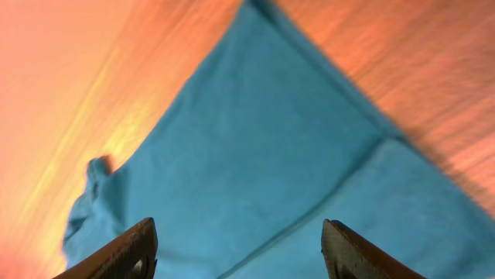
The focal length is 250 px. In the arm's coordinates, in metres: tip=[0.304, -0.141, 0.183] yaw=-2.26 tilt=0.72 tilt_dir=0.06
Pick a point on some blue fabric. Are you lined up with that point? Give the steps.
Blue fabric: pixel (272, 154)
Going straight down, the gripper lands at: (340, 185)
Gap right in the image ~ -0.078 m
Gap up in the image ~ 0.032 m
Image right, in the arm's axes = (cos(yaw), sin(yaw)) = (cos(-2.26), sin(-2.26)) = (-0.636, -0.772)
Image up, in the arm's axes = (-sin(yaw), cos(yaw)) = (0.772, -0.636)
Move = gap right * image right + gap up * image up = -0.078 * (-0.636, -0.772) + 0.032 * (0.772, -0.636) = (0.074, 0.040) m
Goal = tip + move = (0.304, -0.141) + (0.074, 0.040) = (0.378, -0.101) m
Distance to move = sqrt(0.074**2 + 0.040**2) = 0.084 m
Lined up (within 0.02 m)? 0.084 >= 0.02, so no
